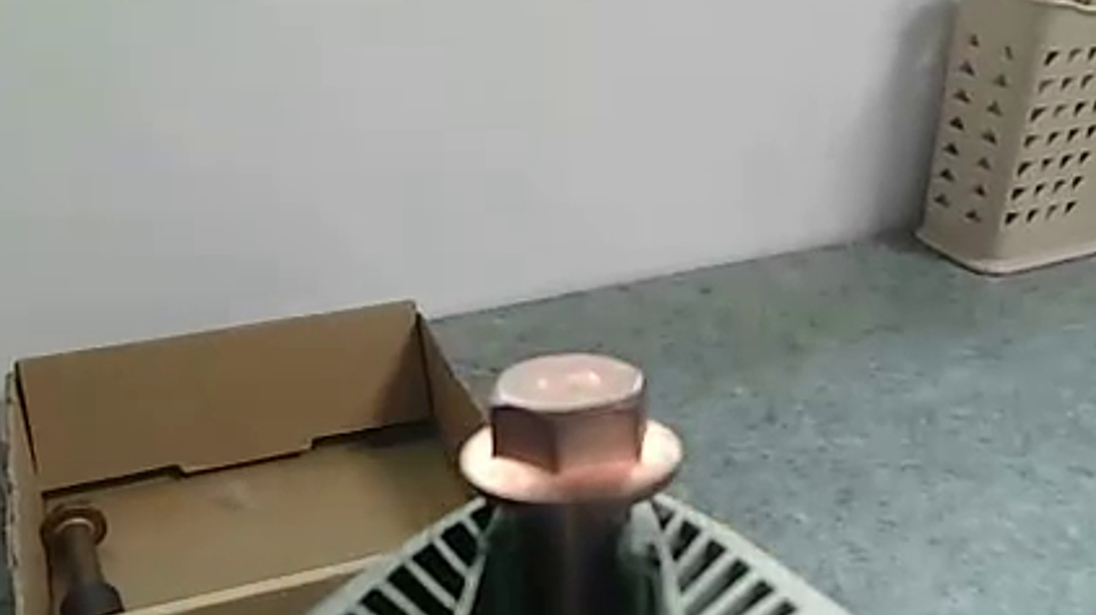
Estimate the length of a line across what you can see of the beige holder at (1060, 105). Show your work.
Real size: about 15.4 cm
Opposite edges: (1038, 263), (1083, 5)
Size in pixels = sqrt((1083 - 1038)^2 + (263 - 5)^2) = 262 px
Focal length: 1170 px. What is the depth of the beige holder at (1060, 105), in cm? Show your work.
Depth = focal length * real size / size in pixels = 1170 * 15.4 / 262 = 68.8 cm
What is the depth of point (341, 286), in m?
0.553
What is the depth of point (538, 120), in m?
0.566
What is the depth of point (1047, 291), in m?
0.676
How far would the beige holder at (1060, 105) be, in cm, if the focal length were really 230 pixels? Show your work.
Depth = focal length * real size / size in pixels = 230 * 15.4 / 262 = 13.5 cm
